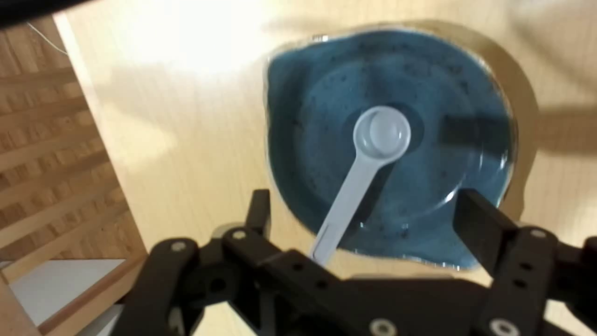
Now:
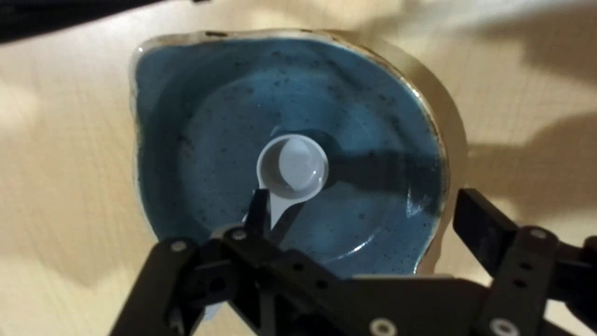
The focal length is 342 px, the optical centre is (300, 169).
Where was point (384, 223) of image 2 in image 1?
[465, 177]
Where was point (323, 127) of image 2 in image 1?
[404, 99]
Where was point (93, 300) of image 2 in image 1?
hidden
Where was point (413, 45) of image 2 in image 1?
[474, 21]
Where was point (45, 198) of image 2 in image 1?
[200, 180]
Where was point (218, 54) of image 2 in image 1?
[320, 53]
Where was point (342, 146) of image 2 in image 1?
[421, 114]
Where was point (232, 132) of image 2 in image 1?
[331, 113]
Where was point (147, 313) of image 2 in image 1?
on the gripper
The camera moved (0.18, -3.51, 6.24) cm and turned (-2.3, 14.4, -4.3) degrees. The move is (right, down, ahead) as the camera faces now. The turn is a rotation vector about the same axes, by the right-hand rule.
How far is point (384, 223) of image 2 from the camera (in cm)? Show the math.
Same point in image 1: (465, 177)
Lens distortion: small
With the camera's turn undone = (465, 177) rotated by (2.3, -14.4, 4.3) degrees = (368, 171)
Parallax in y = 171 − 223 = -52 px
Pixels from centre = 171 − 169 = 2 px
Depth = (focal length × move down − pixels from centre × move ahead) ÷ parallax = (342 × (-3.51) − 2 × 6.24) ÷ (-52) = (-1200.42 − 12.48) ÷ (-52) = -1212.9 ÷ (-52) = 23.3 cm
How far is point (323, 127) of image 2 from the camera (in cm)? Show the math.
Same point in image 1: (404, 99)
Lens distortion: small
With the camera's turn undone = (404, 99) rotated by (2.3, -14.4, 4.3) degrees = (321, 93)
Parallax in y = 93 − 127 = -34 px
Pixels from centre = 93 − 169 = -76 px
Depth = (focal length × move down − pixels from centre × move ahead) ÷ parallax = (342 × (-3.51) − (-76) × 6.24) ÷ (-34) = (-1200.42 − (-474.24)) ÷ (-34) = -726.18 ÷ (-34) = 21.4 cm
